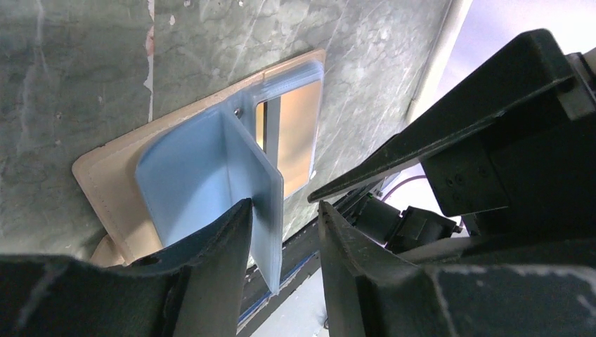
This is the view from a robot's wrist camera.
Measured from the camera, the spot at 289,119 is 18.4 cm away.
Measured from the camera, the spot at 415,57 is 41.5 cm away.
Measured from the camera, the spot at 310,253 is 39.9 cm away.
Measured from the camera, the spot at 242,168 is 14.5 cm away.
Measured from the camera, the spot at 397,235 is 44.7 cm away.
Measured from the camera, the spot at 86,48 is 9.5 cm away.
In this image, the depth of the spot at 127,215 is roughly 13.6 cm.
